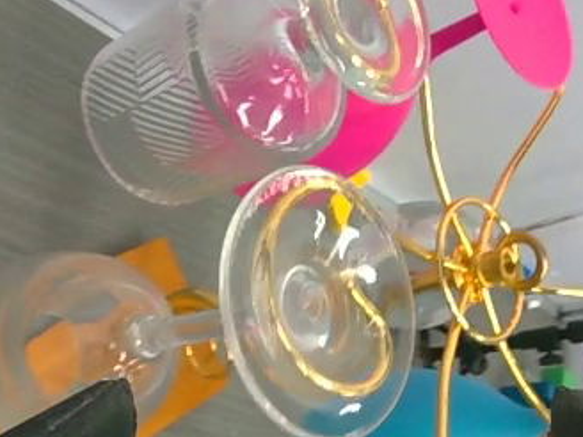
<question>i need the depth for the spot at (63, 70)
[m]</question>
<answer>Roughly 0.568 m from the viewpoint.</answer>
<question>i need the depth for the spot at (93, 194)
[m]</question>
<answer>Roughly 0.557 m from the viewpoint.</answer>
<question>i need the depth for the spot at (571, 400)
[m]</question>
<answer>Roughly 0.126 m from the viewpoint.</answer>
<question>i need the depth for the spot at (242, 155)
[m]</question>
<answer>Roughly 0.263 m from the viewpoint.</answer>
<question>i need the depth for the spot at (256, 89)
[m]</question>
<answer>Roughly 0.253 m from the viewpoint.</answer>
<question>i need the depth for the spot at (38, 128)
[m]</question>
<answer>Roughly 0.540 m from the viewpoint.</answer>
